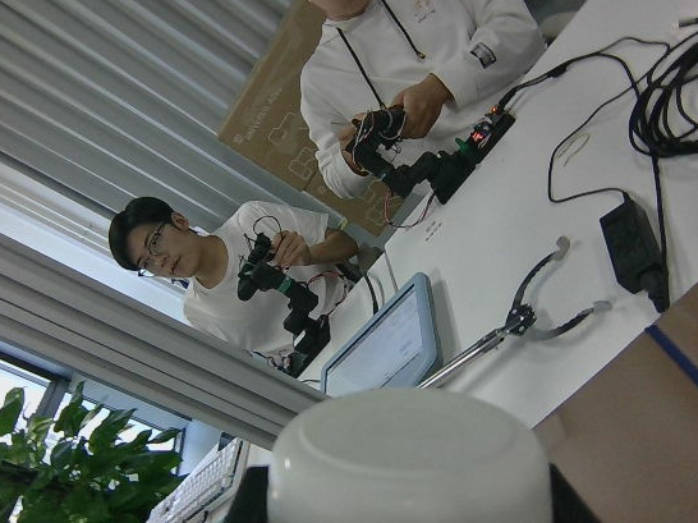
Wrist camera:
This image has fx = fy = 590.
please estimate depth for the spot at pixel 460,88
(in metres)
1.29 m
How far would I have to move to get from the spot at pixel 460,88 to the spot at pixel 412,223 in a straight line in metres?
0.33 m
Depth of the spot at pixel 436,140 from the viewer in metres?
1.35 m
Camera-to-spot at pixel 327,147 range in metres?
1.53 m
Which is closest to the camera between the spot at pixel 412,223 and the spot at pixel 5,256?
the spot at pixel 5,256
I'd like the distance from the camera to the spot at pixel 394,275. (in metres)
1.14 m
The spot at pixel 165,92 is how far from the camera in metres?
3.18 m
